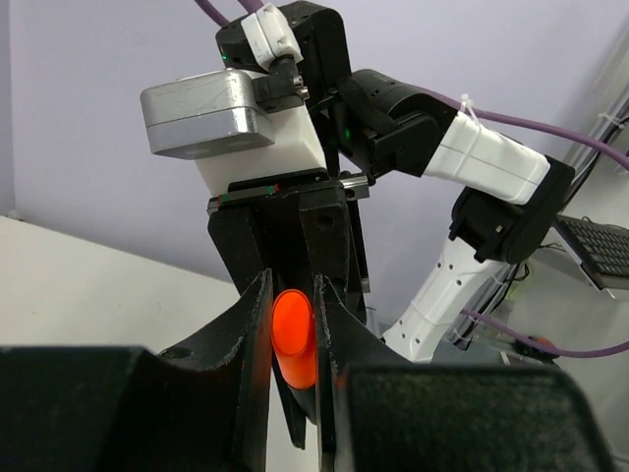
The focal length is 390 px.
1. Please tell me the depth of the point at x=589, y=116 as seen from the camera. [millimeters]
693 millimeters.
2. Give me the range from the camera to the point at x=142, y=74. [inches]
26.5 inches.
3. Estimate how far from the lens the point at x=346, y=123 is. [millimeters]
268 millimeters.
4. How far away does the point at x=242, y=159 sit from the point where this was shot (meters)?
0.181 meters.
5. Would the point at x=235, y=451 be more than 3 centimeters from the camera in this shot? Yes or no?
Yes.
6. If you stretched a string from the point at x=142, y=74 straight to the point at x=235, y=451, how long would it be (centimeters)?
74.4 centimeters.
